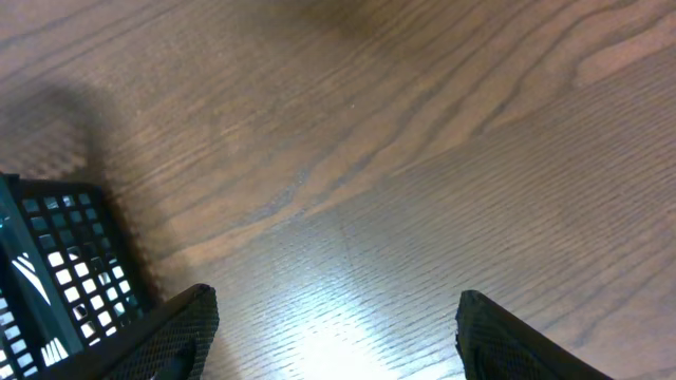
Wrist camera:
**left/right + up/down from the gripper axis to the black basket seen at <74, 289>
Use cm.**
left 16.6 cm / down 7.7 cm

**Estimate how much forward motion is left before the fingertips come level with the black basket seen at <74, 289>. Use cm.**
9.7 cm

